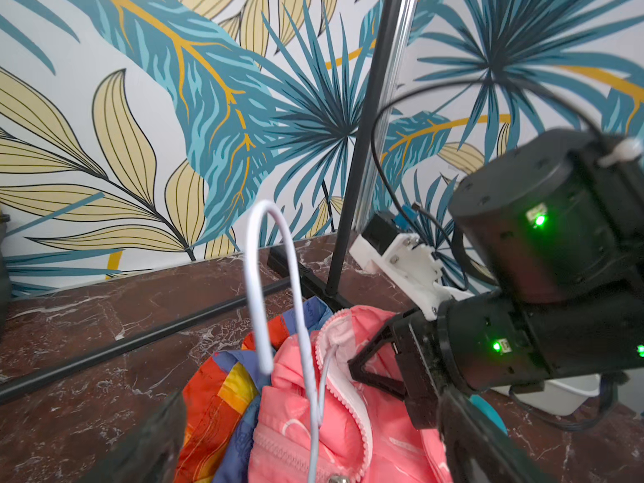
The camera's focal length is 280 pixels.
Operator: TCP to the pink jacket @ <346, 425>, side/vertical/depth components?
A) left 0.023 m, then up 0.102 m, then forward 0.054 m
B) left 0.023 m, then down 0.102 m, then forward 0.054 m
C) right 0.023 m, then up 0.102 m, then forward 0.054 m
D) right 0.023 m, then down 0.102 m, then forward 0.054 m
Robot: D) right 0.023 m, then down 0.102 m, then forward 0.054 m
